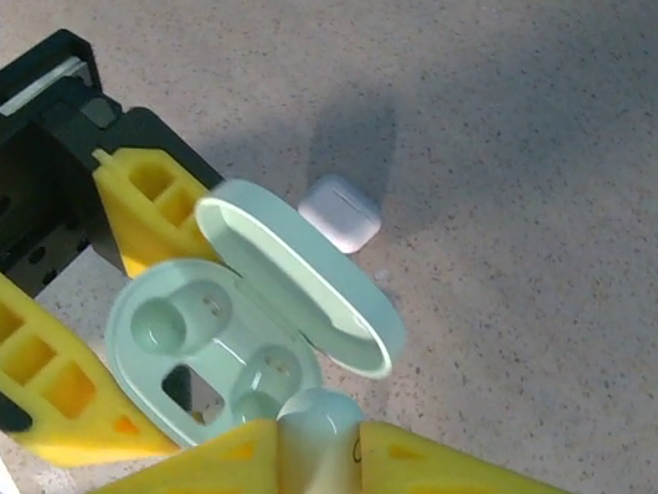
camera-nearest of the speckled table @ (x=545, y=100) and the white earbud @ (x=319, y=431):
the white earbud
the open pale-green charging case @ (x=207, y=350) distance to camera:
14.1 centimeters
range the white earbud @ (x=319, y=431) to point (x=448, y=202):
37.1 centimeters
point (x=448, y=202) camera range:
44.1 centimeters
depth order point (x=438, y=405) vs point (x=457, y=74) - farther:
point (x=457, y=74)
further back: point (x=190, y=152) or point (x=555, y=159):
point (x=555, y=159)
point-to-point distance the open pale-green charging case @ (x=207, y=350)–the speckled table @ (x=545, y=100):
41.6 centimeters
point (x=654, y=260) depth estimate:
41.7 centimeters
